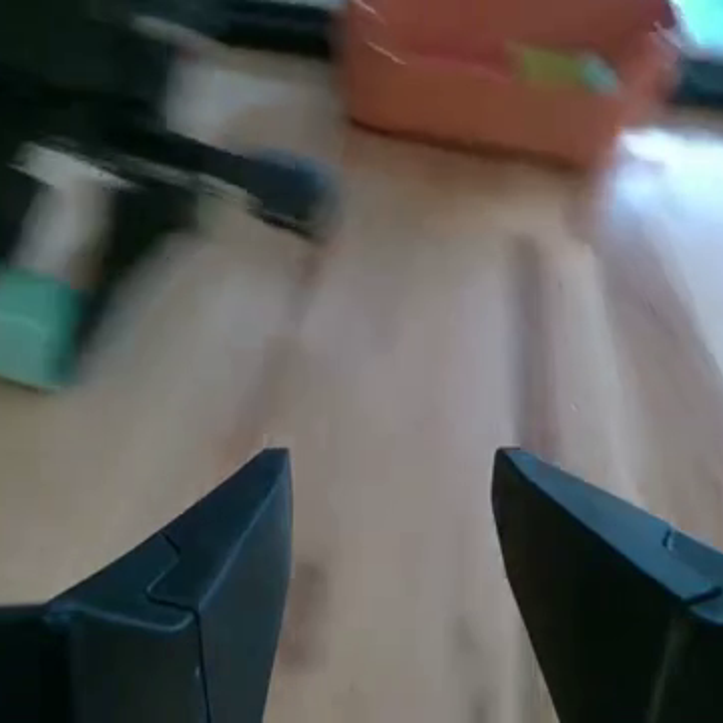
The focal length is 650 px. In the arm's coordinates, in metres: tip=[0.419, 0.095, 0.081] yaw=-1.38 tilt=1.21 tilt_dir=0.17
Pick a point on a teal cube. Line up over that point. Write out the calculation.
Teal cube: at (21, 304)
Spot straight below the gripper: (360, 696)
Error right in the picture ≈ -0.119 m
Error up in the picture ≈ 0.112 m
Picture right, in the arm's axes = (cos(yaw), sin(yaw)) = (cos(-1.38), sin(-1.38)) = (0.190, -0.982)
Picture up, in the arm's axes = (-sin(yaw), cos(yaw)) = (0.982, 0.190)
Move = error right × picture right + error up × picture up = -0.119 × (0.190, -0.982) + 0.112 × (0.982, 0.190) = (0.087, 0.138) m
Goal = tip + move = (0.419, 0.095) + (0.087, 0.138) = (0.506, 0.233) m
Distance to move = √(0.087² + 0.138²) = 0.163 m
Lined up before the move (within 0.02 m)? 0.163 ≥ 0.02, so no
